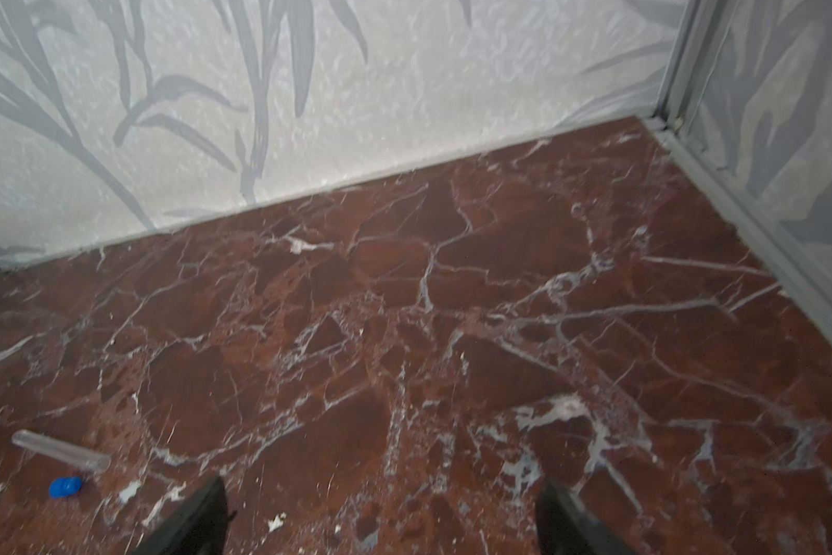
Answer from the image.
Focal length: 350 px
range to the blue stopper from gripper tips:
0.40 m
